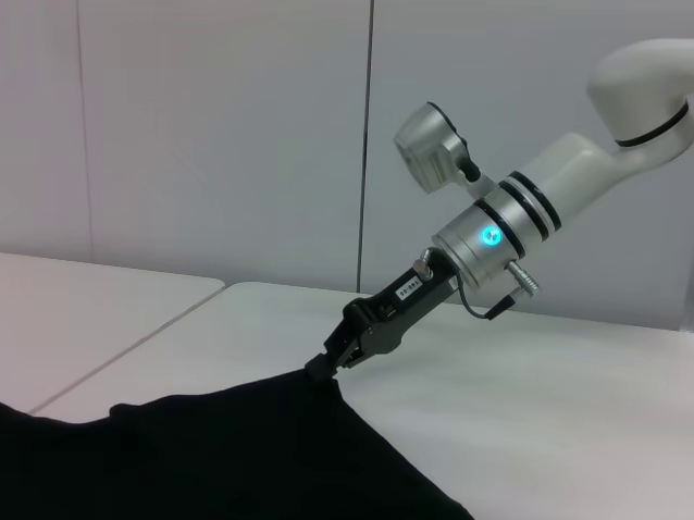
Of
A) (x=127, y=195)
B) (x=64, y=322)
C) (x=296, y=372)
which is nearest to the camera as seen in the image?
(x=296, y=372)

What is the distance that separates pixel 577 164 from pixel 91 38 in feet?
2.03

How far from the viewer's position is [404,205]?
2.645 ft

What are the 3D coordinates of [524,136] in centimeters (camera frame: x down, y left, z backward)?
(-14.0, -20.1, -75.6)

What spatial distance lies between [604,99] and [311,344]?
13.56 inches

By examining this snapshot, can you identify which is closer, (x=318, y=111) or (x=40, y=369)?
(x=40, y=369)

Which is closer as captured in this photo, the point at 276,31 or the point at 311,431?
the point at 311,431

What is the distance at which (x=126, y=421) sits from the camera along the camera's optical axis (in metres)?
0.46

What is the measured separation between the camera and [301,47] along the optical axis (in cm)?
77.6

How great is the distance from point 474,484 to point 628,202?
0.45 metres

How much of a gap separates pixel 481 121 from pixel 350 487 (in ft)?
1.60

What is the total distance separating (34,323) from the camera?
67.7 cm

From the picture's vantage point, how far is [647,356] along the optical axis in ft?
2.17

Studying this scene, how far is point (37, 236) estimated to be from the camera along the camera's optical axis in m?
0.91

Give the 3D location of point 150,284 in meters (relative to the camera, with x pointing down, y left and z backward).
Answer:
(0.030, 0.242, -0.818)

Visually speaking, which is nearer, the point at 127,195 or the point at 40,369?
the point at 40,369

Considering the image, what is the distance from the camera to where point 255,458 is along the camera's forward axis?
0.43 meters

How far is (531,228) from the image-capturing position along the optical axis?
0.49 metres

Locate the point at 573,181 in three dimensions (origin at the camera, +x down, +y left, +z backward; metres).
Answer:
(-0.057, -0.164, -0.484)

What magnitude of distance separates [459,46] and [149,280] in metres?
0.46

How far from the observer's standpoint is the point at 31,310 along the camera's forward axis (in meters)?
0.71

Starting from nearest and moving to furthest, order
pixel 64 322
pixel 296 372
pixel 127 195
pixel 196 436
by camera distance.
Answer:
pixel 196 436, pixel 296 372, pixel 64 322, pixel 127 195

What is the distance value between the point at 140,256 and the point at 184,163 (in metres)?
0.14
